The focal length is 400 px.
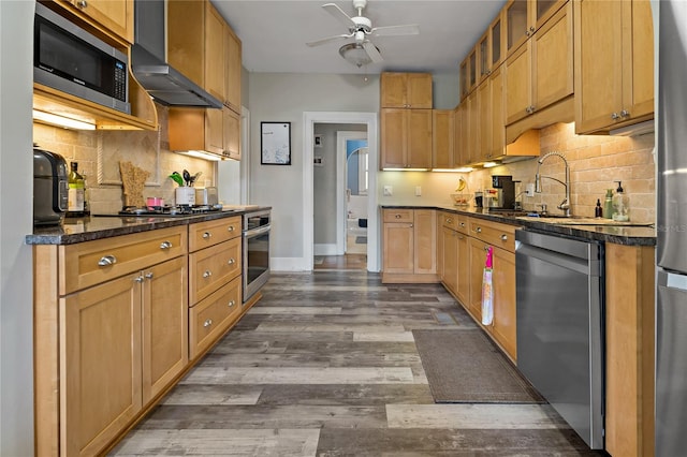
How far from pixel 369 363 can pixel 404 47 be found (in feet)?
11.3

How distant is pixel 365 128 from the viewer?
711 centimetres

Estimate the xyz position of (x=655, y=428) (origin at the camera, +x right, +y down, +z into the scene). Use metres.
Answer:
(0.95, 0.61, 1.22)

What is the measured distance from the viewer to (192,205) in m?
3.00

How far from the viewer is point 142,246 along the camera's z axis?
64.5 inches

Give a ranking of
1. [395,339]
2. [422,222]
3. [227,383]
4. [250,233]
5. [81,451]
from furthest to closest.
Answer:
1. [422,222]
2. [250,233]
3. [395,339]
4. [227,383]
5. [81,451]

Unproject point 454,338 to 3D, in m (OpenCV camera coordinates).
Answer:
(0.78, 0.77, 2.82)

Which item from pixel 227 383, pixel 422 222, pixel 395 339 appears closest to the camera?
pixel 227 383

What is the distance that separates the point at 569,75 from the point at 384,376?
2.00 meters

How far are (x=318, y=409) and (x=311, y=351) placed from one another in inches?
28.2

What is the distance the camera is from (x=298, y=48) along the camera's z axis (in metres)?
4.46

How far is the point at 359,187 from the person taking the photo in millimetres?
9953

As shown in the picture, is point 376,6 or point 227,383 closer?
point 227,383

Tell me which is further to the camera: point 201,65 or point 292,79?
point 292,79

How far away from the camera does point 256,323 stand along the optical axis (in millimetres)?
3135

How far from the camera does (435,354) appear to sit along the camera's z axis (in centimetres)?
252

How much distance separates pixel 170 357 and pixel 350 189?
27.1ft

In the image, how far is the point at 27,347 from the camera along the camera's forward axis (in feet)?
3.94

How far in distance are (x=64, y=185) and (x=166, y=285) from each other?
61 cm

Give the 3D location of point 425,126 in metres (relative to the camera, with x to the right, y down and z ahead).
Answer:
(1.03, -1.29, 5.05)

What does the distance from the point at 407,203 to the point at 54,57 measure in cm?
438

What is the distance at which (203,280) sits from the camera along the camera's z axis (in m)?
2.35

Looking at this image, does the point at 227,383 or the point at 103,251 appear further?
the point at 227,383
